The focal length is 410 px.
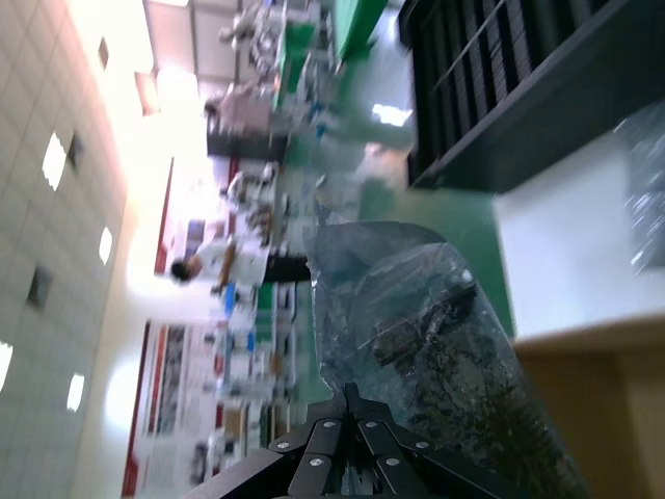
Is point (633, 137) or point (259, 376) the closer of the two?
point (633, 137)

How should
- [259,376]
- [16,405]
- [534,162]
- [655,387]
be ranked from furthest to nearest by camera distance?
[259,376] > [16,405] > [534,162] > [655,387]

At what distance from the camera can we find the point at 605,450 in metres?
0.401

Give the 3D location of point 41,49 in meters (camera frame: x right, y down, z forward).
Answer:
(-3.352, -2.302, 4.682)

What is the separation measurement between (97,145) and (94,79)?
974 millimetres

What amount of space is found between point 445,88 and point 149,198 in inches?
330.36

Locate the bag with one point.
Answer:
[435, 353]

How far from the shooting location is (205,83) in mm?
8237

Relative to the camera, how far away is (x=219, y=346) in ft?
22.140

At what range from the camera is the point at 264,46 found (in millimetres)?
5854

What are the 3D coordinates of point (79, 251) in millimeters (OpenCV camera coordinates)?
(-3725, 51, 6019)

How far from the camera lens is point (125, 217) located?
784.1 centimetres

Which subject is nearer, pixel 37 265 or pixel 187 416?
pixel 37 265

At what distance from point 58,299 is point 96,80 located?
3.341m

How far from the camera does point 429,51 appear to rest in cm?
65.9

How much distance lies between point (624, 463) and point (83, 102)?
23.110 ft

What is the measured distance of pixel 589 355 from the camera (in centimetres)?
43.2

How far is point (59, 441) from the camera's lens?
227.27 inches
